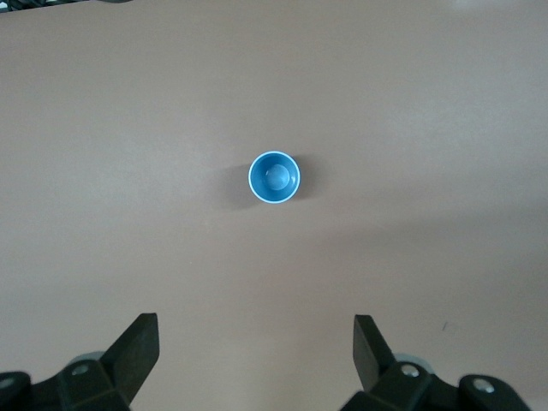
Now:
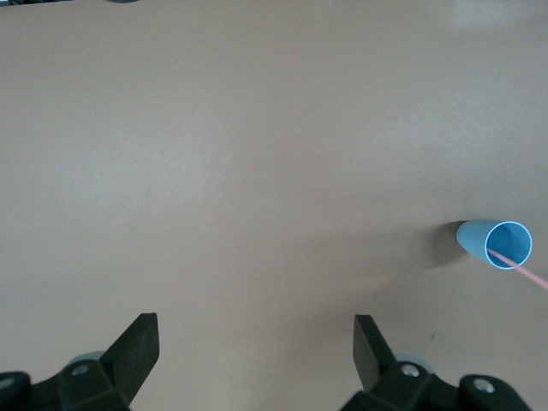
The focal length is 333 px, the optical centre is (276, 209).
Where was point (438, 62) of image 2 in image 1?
[441, 48]
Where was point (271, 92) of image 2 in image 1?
[270, 85]
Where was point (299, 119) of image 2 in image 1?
[300, 112]
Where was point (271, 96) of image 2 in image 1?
[271, 89]
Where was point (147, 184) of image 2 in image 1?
[150, 183]
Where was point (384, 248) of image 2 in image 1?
[391, 241]
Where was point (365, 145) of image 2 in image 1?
[368, 136]
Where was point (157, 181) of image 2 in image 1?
[159, 180]
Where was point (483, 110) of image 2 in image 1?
[489, 96]
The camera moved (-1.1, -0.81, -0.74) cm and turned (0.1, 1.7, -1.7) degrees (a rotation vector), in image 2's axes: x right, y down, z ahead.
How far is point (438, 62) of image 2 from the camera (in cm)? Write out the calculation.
Match in image 1: (441, 48)
Lens distortion: small
Corrected for the turn = (441, 48) rotated by (-0.1, -1.7, 1.7) degrees = (433, 56)
Parallax in y = 56 - 62 = -6 px, too small to triangulate
Depth by eye ~ 60.1 cm
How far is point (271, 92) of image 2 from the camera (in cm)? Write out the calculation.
Match in image 1: (270, 85)
Lens distortion: small
Corrected for the turn = (270, 85) rotated by (-0.1, -1.7, 1.7) degrees = (264, 85)
Parallax in x = 264 - 271 = -7 px, too small to triangulate
Depth by eye ~ 59.9 cm
